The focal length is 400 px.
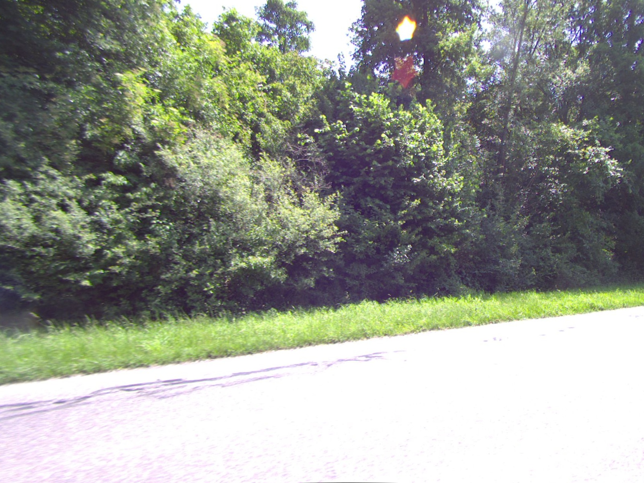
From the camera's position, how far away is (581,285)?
14.2 m

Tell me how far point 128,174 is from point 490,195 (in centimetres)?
1313

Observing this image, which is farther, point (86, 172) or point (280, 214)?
point (280, 214)

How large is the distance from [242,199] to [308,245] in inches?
69.2

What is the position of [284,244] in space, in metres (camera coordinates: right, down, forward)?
(-0.82, 0.07, 8.95)

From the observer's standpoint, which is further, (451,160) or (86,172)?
(451,160)

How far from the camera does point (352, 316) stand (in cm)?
769

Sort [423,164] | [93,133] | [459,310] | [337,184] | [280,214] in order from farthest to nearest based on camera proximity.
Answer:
[423,164]
[337,184]
[280,214]
[93,133]
[459,310]

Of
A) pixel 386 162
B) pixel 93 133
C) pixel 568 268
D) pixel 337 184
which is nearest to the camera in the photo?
pixel 93 133

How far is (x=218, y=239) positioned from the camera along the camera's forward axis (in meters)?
8.42

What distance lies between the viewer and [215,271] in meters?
8.70

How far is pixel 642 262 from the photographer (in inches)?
740

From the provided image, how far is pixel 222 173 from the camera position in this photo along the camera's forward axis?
8.29 metres

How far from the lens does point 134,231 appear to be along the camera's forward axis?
307 inches

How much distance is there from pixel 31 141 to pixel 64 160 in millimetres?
1866

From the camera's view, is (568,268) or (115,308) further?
(568,268)

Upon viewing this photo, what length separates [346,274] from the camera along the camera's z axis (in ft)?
35.5

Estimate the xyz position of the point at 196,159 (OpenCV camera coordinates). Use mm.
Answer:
(-2847, -1802, 9269)

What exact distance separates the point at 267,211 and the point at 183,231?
2508mm

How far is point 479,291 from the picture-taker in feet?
35.1

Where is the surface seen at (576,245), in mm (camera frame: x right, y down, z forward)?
(11069, 155, 16443)

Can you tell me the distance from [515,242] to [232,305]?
1096 centimetres

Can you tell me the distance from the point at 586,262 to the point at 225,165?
15447 millimetres
